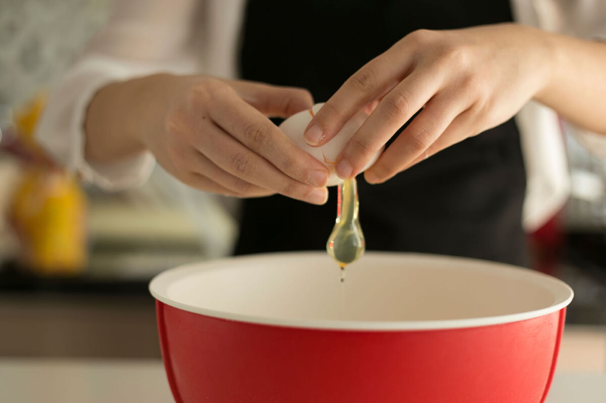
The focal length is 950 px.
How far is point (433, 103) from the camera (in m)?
0.53
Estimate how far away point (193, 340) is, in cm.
49.9
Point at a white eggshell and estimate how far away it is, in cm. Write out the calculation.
Pixel: (328, 148)
Endpoints: (282, 122), (375, 160)
Span in the image = sqrt((375 - 282)**2 + (160 - 122)**2) = 100 px
Actual span ~ 5.8 cm
Distance = focal length * actual span / span in the image = 950 * 5.8 / 100 = 55.1 cm
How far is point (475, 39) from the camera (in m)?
0.54
